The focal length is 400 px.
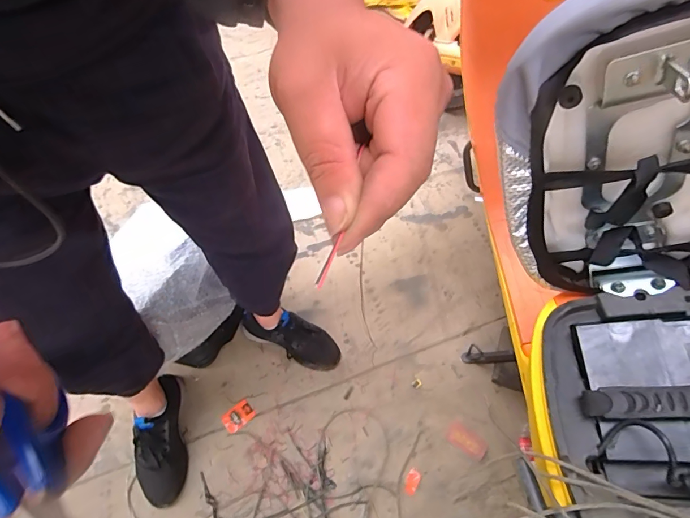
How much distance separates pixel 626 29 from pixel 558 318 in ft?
1.072

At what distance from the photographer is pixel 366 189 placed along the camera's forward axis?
157mm

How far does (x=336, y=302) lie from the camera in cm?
113.1

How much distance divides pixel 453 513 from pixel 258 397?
0.515m

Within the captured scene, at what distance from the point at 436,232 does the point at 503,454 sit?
0.686 metres

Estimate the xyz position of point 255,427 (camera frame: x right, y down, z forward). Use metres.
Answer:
(-0.217, 0.407, 0.972)

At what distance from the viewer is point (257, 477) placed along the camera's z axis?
91.1cm

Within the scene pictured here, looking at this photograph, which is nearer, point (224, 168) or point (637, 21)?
point (637, 21)

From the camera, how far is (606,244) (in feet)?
1.532

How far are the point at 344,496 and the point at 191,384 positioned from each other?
0.465 metres

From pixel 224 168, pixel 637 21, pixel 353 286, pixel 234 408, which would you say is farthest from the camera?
pixel 353 286

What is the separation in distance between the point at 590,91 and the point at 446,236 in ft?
3.111

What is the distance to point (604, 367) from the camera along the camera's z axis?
454 mm

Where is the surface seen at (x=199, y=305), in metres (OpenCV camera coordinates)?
(-0.326, 0.104, 0.903)

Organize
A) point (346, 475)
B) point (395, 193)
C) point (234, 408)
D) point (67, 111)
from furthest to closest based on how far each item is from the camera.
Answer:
point (234, 408)
point (346, 475)
point (67, 111)
point (395, 193)

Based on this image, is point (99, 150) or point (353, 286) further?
point (353, 286)

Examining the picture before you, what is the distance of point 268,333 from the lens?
1.016 metres

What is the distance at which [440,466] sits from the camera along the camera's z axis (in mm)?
905

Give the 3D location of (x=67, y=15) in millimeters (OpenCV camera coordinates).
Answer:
(-213, -187, 308)

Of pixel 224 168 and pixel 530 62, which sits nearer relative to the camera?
pixel 530 62

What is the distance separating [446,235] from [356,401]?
62.6 centimetres

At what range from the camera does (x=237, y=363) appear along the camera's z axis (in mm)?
1071

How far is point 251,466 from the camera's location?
3.044 feet
